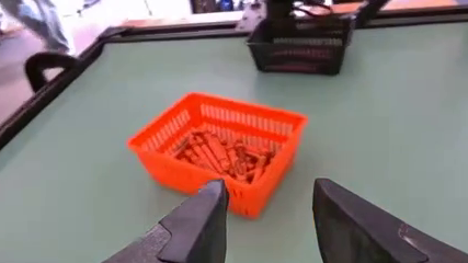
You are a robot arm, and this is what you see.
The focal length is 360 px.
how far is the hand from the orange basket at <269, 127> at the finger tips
10.9 in
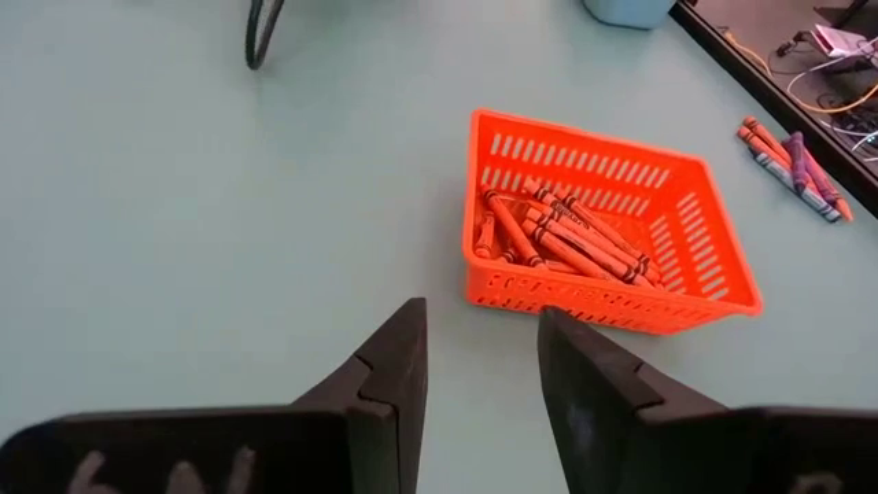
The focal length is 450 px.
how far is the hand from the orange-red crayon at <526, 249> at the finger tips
5.9 in
